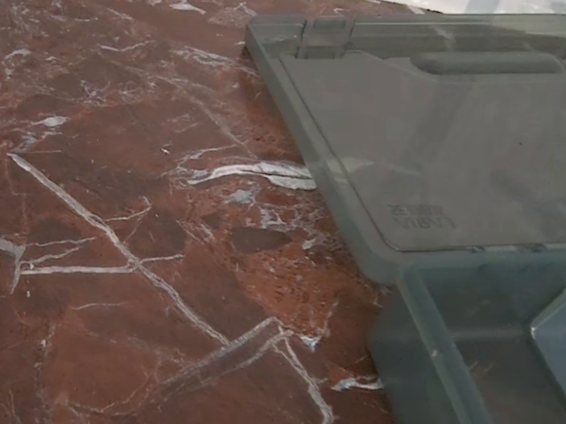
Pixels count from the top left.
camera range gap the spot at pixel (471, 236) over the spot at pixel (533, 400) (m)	0.051
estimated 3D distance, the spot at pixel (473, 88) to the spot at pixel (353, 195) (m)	0.149
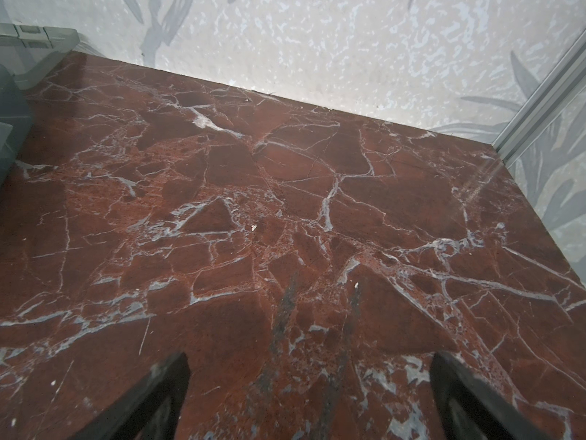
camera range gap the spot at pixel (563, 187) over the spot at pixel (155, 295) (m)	0.139
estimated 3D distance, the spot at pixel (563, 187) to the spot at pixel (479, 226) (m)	0.172
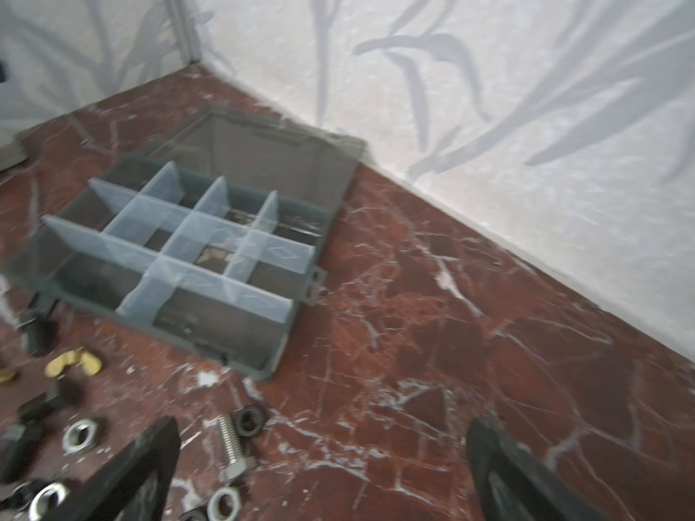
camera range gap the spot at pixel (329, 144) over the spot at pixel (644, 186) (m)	0.174
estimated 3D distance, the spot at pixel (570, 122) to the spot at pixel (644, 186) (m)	0.094
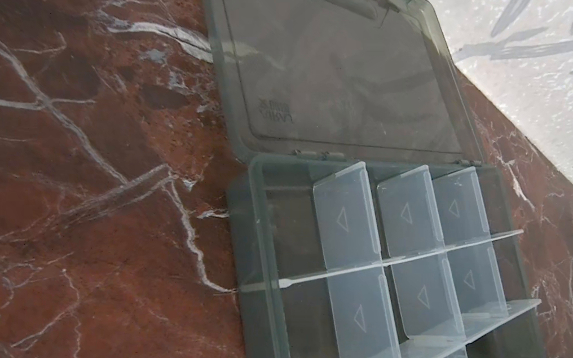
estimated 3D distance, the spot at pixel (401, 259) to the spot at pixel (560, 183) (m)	0.545
